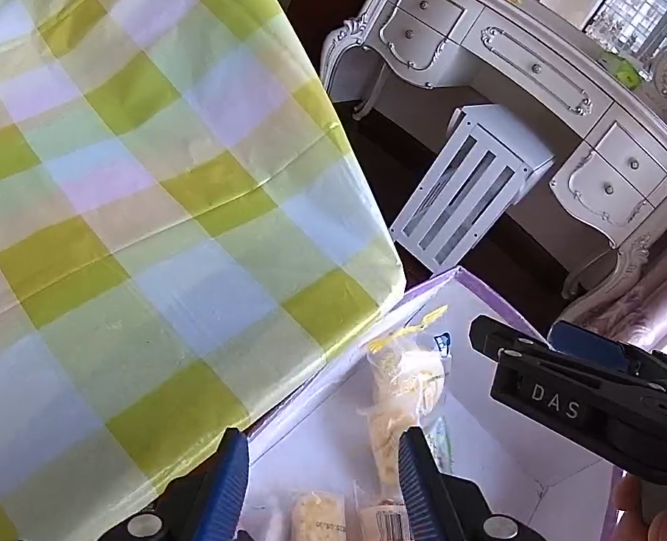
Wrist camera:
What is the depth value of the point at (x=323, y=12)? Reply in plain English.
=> In camera coordinates, the point at (x=323, y=12) has a depth of 144.0 cm.
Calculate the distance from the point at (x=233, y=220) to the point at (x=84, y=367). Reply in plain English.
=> The Euclidean distance from the point at (x=233, y=220) to the point at (x=84, y=367) measures 13.0 cm.
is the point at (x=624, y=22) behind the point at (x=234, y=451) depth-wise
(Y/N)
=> Y
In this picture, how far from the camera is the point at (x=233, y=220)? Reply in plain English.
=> The estimated depth of the point at (x=233, y=220) from the camera is 27.0 cm.
